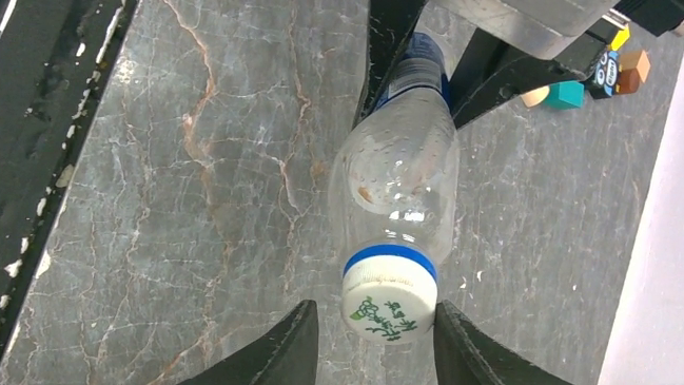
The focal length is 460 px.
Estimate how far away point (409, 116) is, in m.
0.179
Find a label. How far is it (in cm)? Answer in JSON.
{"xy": [421, 68], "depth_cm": 20.7}
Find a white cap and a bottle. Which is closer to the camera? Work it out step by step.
White cap: pixel (390, 289), depth ~ 13.6 cm
Bottle: pixel (393, 178), depth ~ 16.1 cm
Compare the depths: 13.6 < 16.1
Closer to the camera: white cap
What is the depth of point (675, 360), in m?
0.643
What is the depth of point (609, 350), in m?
0.689
